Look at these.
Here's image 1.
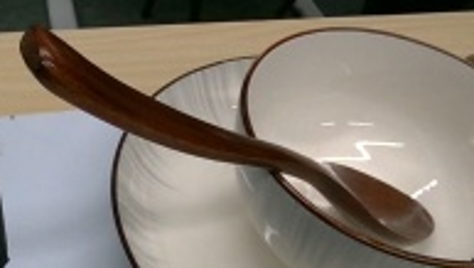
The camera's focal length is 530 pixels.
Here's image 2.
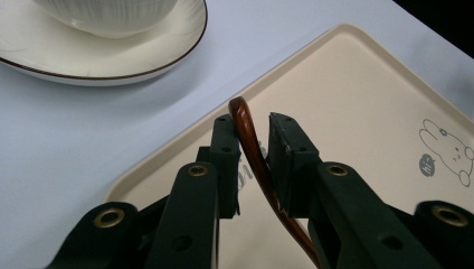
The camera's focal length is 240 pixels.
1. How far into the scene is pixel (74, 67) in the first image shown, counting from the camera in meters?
0.098m
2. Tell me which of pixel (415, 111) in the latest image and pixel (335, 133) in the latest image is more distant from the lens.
pixel (415, 111) in the latest image
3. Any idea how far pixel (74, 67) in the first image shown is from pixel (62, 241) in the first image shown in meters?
0.128m
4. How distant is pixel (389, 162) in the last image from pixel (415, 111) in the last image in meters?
0.106m
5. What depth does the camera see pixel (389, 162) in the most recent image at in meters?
0.238m
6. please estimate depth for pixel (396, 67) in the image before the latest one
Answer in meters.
0.224m
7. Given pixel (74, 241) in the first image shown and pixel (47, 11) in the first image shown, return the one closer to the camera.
pixel (74, 241) in the first image shown
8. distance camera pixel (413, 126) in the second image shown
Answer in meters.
0.278m
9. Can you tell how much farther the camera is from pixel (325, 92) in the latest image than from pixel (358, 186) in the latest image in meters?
0.192m
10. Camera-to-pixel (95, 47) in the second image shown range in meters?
0.188m
